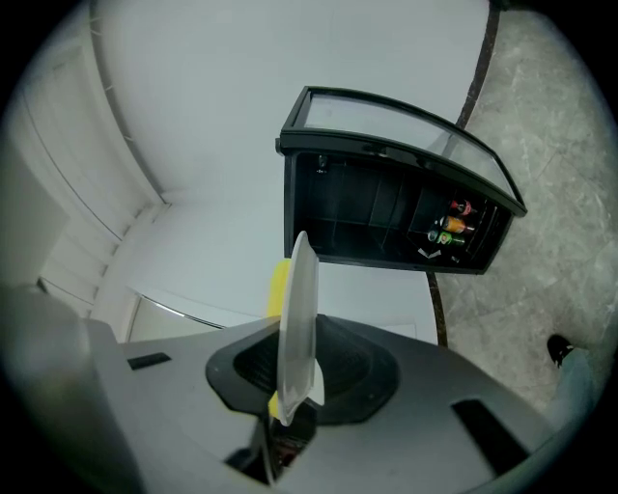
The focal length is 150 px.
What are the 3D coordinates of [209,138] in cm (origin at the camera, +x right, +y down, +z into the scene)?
(-76.3, -82.4, 82.8)

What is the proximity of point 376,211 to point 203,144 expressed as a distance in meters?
1.347

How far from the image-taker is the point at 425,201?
2.102ft

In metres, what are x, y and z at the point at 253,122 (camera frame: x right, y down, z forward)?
(-0.369, -0.823, 0.755)

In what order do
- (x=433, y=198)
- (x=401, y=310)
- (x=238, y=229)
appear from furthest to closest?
(x=238, y=229), (x=401, y=310), (x=433, y=198)

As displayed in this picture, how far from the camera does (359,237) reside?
0.627m

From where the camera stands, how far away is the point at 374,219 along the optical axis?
734 millimetres

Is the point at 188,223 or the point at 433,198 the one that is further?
the point at 188,223

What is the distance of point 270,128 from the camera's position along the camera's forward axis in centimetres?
79.4

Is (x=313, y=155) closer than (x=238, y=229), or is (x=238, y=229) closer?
(x=313, y=155)

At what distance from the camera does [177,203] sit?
1.362 m

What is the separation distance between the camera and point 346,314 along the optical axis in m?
0.797

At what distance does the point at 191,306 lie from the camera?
0.791 m

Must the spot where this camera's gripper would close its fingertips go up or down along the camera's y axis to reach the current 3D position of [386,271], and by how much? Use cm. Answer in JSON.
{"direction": "down", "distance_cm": 12.0}

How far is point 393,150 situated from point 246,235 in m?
1.059

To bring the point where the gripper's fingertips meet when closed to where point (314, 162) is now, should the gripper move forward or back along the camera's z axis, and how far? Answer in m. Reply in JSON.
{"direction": "forward", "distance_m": 0.305}

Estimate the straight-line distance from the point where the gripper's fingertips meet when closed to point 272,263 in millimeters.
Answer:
881

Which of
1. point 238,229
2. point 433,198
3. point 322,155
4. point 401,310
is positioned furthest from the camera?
point 238,229

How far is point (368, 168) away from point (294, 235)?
18.71 inches

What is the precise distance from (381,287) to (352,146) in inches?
33.61

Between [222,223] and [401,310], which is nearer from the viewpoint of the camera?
[401,310]

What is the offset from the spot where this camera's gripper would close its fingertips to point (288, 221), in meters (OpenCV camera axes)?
(-0.062, -0.136, 0.362)

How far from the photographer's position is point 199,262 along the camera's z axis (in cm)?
95.6

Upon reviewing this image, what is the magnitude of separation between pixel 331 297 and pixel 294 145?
0.790 metres

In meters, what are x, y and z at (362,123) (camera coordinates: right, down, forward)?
(0.165, -0.383, 0.362)

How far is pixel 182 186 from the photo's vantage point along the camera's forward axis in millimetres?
1203

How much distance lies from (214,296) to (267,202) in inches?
35.01
